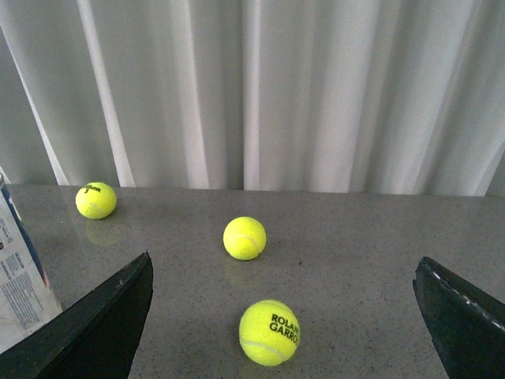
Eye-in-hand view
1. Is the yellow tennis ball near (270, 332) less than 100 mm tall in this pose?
yes
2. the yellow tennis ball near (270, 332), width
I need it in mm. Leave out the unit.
65
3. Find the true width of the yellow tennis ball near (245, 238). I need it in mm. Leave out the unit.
66
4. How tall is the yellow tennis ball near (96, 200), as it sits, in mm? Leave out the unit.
66
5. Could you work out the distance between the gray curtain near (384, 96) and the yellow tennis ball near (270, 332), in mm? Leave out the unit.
505
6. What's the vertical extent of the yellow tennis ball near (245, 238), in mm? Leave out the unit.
64
